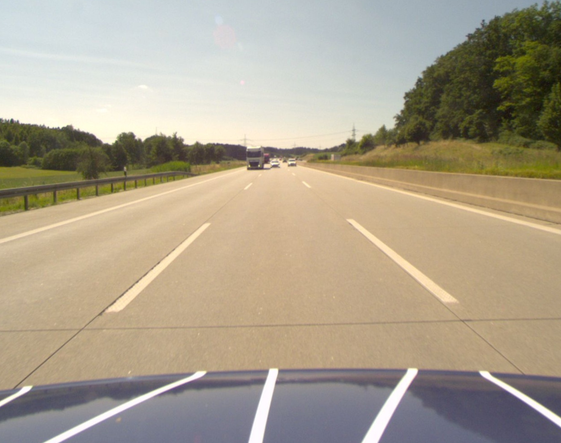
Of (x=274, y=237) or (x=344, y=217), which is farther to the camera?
(x=344, y=217)

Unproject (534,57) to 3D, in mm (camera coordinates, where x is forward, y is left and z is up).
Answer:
(71825, -45895, 29855)

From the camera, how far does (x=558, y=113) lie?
63.0 metres

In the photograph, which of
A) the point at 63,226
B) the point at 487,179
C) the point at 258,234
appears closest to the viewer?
the point at 258,234

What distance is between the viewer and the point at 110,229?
34.6 feet

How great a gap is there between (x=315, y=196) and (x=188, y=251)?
34.6 ft

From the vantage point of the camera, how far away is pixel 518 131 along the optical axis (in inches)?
3072

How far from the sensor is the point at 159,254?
300 inches

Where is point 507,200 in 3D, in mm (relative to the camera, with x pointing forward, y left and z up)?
(10957, -5962, 598)

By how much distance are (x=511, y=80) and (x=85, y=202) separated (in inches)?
3201

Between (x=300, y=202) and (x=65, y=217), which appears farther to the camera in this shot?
(x=300, y=202)

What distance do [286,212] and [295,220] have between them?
164 centimetres

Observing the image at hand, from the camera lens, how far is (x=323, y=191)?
1998 centimetres

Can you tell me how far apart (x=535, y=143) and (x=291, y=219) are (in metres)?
76.4

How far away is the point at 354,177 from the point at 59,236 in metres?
24.2

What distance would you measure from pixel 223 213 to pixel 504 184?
8.04m

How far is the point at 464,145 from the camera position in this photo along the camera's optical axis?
3062 inches

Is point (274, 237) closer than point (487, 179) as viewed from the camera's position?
Yes

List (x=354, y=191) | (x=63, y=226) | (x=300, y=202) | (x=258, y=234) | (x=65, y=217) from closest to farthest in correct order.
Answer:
(x=258, y=234)
(x=63, y=226)
(x=65, y=217)
(x=300, y=202)
(x=354, y=191)

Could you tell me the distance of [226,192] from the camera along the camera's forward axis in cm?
2095

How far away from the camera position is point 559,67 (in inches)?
2853

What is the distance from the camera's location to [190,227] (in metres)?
10.5

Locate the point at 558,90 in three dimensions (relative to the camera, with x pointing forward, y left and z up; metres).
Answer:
(64.25, -44.50, 21.13)
